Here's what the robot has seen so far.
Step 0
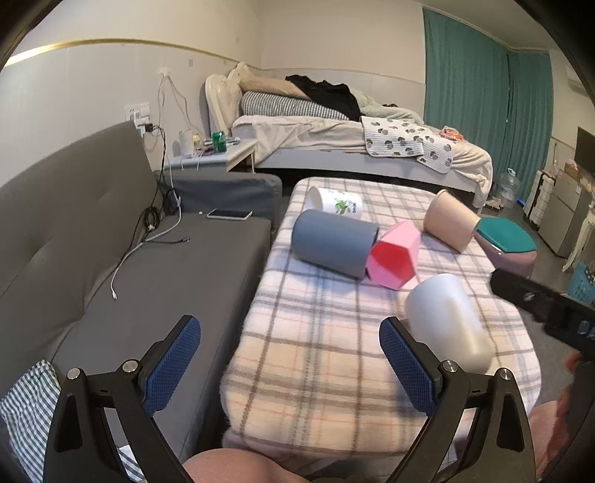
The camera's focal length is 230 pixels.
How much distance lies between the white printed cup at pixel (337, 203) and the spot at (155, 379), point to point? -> About 33.2 cm
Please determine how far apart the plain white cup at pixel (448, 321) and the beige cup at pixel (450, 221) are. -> About 23.5 cm
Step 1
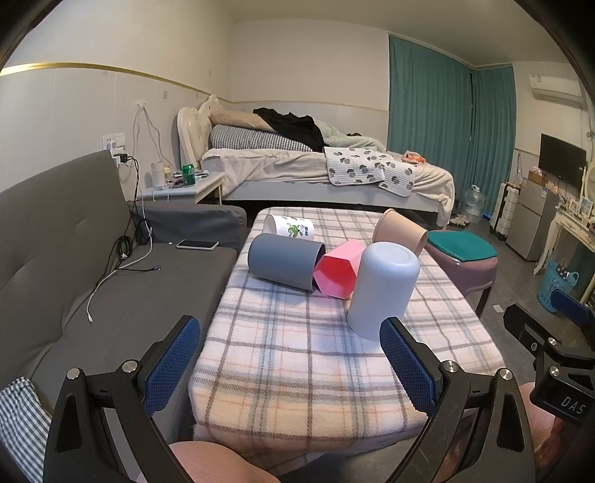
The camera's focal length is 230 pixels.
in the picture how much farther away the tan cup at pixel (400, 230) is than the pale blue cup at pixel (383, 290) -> About 16.4 cm
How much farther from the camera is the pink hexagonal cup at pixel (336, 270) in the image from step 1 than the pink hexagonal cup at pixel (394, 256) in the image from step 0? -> 5.6 cm
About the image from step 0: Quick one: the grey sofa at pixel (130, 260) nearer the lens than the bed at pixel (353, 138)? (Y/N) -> Y
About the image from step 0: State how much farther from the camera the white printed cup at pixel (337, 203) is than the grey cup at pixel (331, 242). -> About 8.1 cm
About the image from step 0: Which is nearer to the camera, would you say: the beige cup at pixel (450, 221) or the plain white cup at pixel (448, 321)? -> The plain white cup
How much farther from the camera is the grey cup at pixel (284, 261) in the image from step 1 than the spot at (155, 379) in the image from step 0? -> 24.6 cm
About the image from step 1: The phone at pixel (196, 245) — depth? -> About 85.1 cm
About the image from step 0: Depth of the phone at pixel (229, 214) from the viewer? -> About 83.6 cm
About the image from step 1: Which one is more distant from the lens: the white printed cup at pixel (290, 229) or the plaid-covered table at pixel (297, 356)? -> The white printed cup
